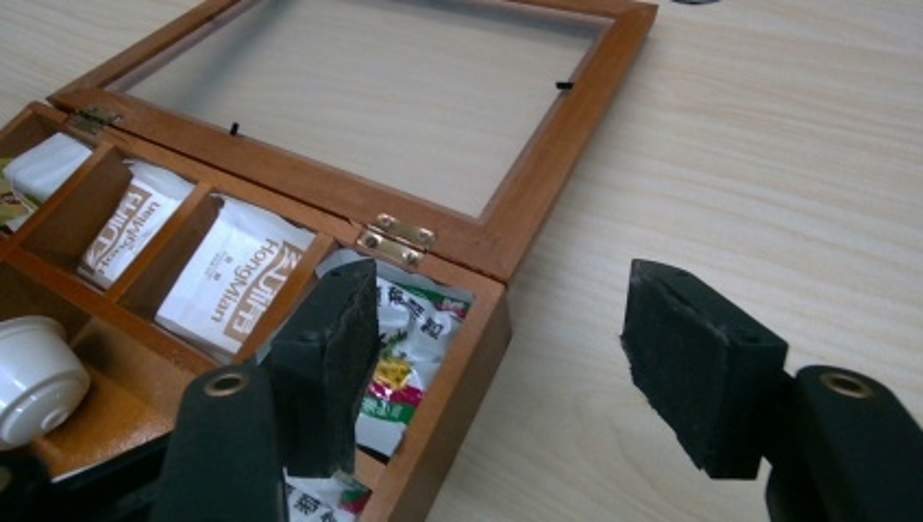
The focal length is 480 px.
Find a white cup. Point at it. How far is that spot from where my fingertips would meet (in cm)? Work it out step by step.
Where the fingertips would meet: pixel (498, 288), depth ≈ 11.2 cm
White cup: pixel (35, 381), depth ≈ 18.0 cm
Ahead = object depth - fingertip depth = 18.0 - 11.2 = 6.8 cm
Right of the fingertips ≈ -17.1 cm
Down from the fingertips ≈ 4.0 cm
Total distance = sqrt(ahead^2 + right^2 + down^2) = sqrt(6.8^2 + (-17.1)^2 + 4.0^2) = 18.8 cm
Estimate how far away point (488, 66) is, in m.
0.27
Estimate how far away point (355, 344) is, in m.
0.08
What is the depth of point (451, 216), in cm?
17.1
